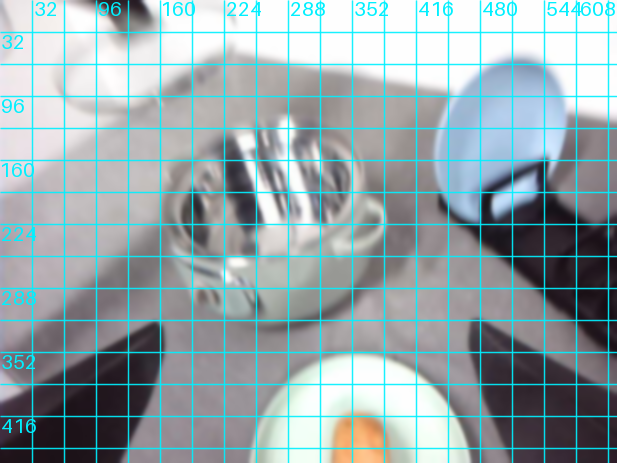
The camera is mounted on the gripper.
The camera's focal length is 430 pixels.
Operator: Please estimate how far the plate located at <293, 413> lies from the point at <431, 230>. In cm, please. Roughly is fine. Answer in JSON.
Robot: {"answer_cm": 30}
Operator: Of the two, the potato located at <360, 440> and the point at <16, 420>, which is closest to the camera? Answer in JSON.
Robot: {"answer": "point at <16, 420>"}
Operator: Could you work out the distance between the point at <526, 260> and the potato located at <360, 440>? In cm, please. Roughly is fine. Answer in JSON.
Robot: {"answer_cm": 29}
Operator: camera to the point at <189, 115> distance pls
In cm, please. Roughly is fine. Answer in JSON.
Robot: {"answer_cm": 90}
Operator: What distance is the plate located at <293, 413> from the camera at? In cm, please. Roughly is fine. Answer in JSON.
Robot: {"answer_cm": 45}
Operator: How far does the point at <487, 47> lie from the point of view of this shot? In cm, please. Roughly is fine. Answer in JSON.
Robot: {"answer_cm": 74}
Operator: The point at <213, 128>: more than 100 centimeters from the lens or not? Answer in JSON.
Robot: {"answer": false}
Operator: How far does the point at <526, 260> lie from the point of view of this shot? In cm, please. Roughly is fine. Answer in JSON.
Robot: {"answer_cm": 52}
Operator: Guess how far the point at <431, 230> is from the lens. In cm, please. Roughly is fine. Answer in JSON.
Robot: {"answer_cm": 60}
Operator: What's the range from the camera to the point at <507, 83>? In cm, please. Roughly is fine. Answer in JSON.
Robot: {"answer_cm": 53}
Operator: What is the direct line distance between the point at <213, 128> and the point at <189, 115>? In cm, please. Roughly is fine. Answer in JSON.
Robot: {"answer_cm": 8}
